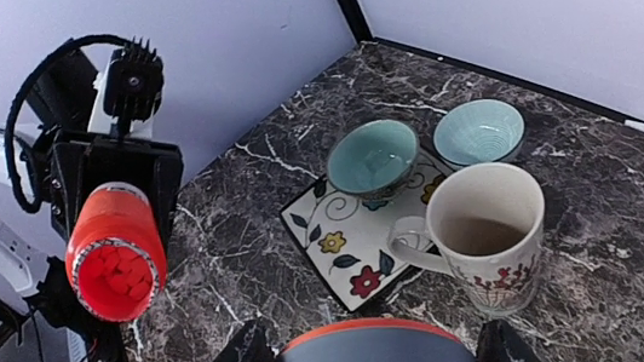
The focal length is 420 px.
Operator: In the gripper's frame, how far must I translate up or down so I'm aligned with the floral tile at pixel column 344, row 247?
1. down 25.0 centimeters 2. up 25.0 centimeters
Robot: 1. down 25.0 centimeters
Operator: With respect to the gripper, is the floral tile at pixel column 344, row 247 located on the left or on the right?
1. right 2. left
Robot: 2. left
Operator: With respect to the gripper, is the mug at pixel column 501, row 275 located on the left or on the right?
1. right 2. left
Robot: 1. right
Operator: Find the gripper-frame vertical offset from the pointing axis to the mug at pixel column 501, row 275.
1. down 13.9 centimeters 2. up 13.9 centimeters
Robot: 1. down 13.9 centimeters
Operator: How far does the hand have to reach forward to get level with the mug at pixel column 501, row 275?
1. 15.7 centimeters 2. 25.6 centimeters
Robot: 1. 15.7 centimeters
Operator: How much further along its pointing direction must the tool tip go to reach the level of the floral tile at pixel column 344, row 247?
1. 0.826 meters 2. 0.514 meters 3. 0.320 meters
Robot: 3. 0.320 meters
